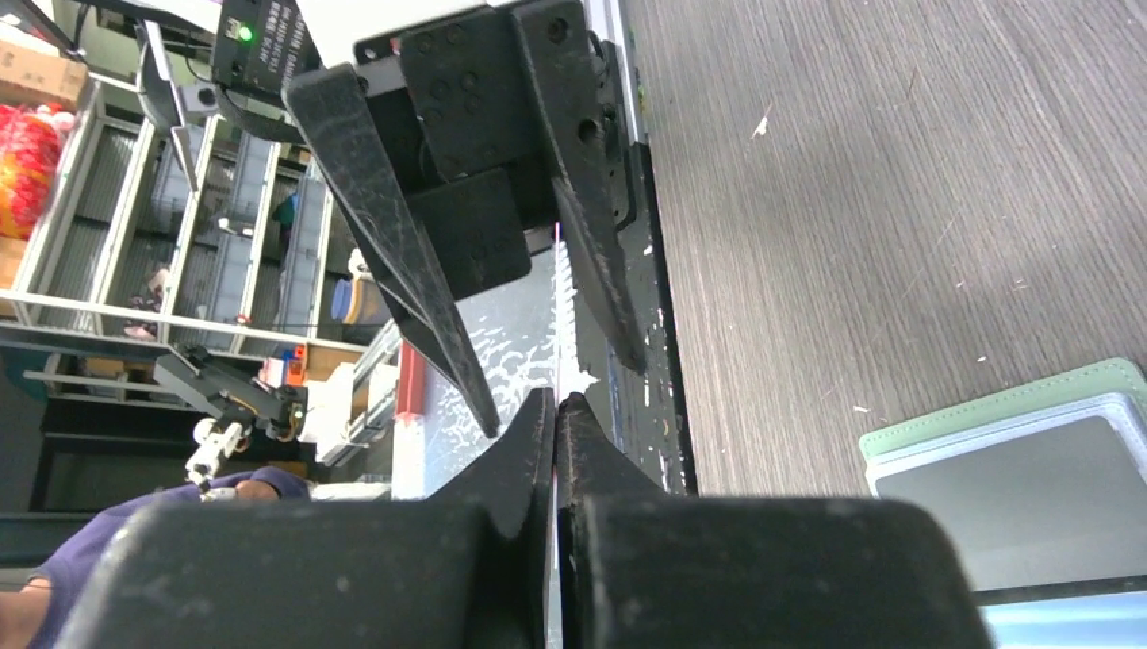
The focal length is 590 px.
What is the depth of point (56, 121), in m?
3.35
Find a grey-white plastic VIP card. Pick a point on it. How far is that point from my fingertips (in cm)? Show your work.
Where the fingertips would meet: pixel (554, 403), depth ~ 14.9 cm
Grey-white plastic VIP card: pixel (1030, 483), depth ~ 20.9 cm
Forward = object depth - fingertip depth = 20.9 - 14.9 = 6.0 cm
Right of the fingertips ~ 17.0 cm
Down from the fingertips ~ 3.7 cm
Straight-line distance = sqrt(forward**2 + right**2 + down**2) = sqrt(6.0**2 + 17.0**2 + 3.7**2) = 18.4 cm
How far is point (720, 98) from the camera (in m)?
0.41
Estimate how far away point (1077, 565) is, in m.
0.20
